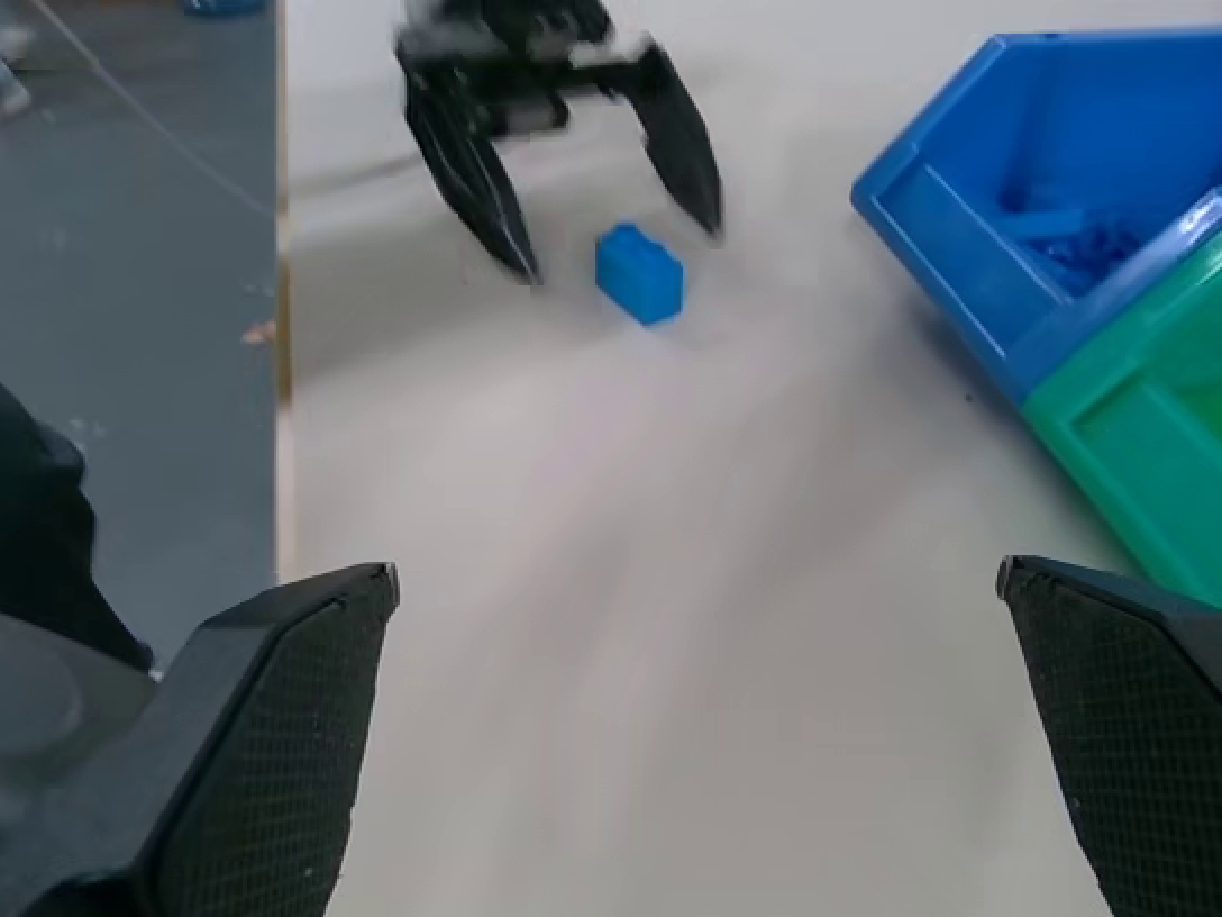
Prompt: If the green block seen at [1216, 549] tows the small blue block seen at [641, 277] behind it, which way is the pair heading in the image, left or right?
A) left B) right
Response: B)

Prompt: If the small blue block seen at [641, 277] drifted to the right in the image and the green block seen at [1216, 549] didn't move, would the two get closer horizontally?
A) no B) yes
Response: B)

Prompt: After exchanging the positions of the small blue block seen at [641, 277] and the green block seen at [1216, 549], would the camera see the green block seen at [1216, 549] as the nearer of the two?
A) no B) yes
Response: A)

